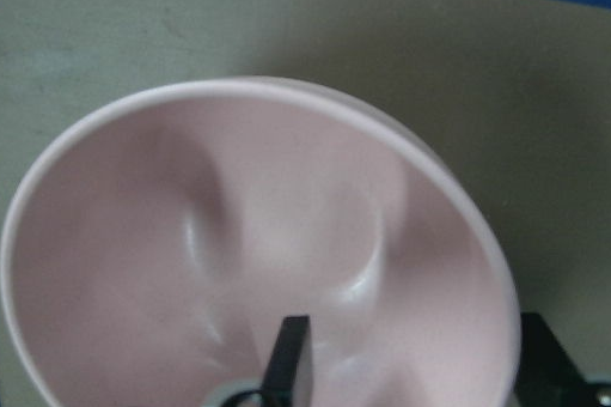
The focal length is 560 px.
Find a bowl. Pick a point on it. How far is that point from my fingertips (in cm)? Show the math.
Where the fingertips would meet: pixel (410, 344), depth: about 16.0 cm
Bowl: pixel (165, 216), depth: about 16.9 cm
Ahead = object depth - fingertip depth = 16.9 - 16.0 = 0.9 cm
Right of the fingertips: about -7.4 cm
Down from the fingertips: about -3.6 cm
Distance = sqrt(ahead^2 + right^2 + down^2) = sqrt(0.9^2 + (-7.4)^2 + (-3.6)^2) = 8.3 cm
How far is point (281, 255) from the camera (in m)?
0.179
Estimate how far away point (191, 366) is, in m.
0.168
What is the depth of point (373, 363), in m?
0.167
